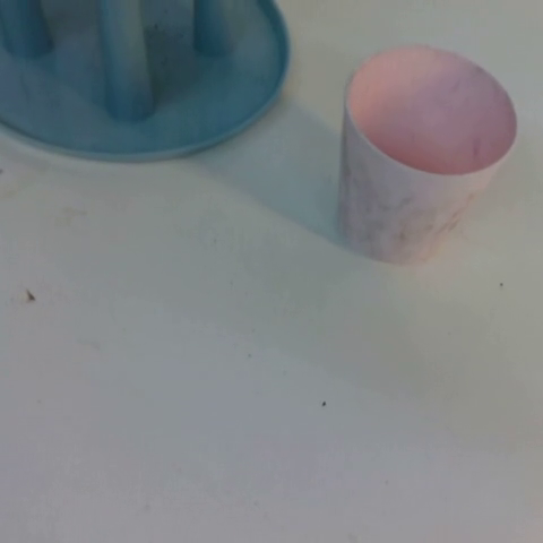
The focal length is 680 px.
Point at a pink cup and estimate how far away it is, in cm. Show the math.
Pixel: (431, 125)
Edge pixels: (422, 261), (434, 48)
Span in pixels = sqrt((434 - 422)**2 + (261 - 48)**2) = 213 px
Physical span ~ 10.3 cm
Distance = focal length * physical span / span in pixels = 680 * 10.3 / 213 = 32.9 cm
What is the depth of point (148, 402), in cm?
29.7
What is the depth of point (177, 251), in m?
0.336
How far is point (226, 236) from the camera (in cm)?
34.7
